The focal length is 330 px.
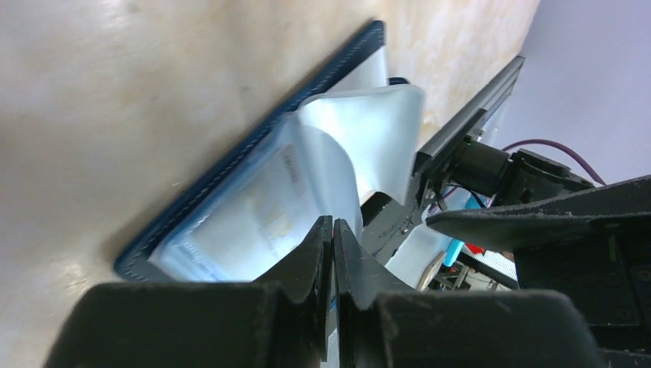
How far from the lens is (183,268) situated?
0.124 meters

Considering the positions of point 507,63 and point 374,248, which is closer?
point 374,248

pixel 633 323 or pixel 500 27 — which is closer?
pixel 633 323

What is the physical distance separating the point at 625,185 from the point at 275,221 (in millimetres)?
158

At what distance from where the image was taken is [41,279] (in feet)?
0.301

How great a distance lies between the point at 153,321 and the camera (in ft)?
0.103

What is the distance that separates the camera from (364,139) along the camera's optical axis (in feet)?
0.545

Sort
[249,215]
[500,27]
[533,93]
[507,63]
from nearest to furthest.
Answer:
[249,215] → [500,27] → [507,63] → [533,93]

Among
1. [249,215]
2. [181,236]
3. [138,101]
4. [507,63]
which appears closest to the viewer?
[138,101]

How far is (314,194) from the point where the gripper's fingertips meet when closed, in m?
0.023

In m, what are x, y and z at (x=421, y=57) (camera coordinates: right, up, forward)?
(0.065, 0.090, 0.235)

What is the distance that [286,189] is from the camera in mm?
151

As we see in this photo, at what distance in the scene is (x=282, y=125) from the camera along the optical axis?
136 mm

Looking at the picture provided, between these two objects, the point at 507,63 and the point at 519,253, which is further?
the point at 507,63

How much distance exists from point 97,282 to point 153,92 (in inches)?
2.53

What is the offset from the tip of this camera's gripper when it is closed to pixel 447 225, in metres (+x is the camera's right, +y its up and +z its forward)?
(0.054, 0.000, 0.005)

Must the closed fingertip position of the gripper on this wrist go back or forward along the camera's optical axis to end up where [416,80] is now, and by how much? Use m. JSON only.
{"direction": "forward", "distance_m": 0.095}

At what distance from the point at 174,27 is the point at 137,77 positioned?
0.017 metres

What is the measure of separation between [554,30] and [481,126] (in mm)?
229

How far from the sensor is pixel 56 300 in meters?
0.098

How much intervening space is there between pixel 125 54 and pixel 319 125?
0.079 metres

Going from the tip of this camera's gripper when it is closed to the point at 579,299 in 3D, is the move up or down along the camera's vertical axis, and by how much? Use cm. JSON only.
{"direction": "down", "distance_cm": 3.6}

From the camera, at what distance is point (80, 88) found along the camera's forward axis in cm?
8.0

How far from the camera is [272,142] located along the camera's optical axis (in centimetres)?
13.4

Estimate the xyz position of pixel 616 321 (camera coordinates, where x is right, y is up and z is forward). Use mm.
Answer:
(127, -61, 146)

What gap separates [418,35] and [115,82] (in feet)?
0.608

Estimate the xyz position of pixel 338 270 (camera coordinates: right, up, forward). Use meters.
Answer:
(0.002, -0.023, 0.087)
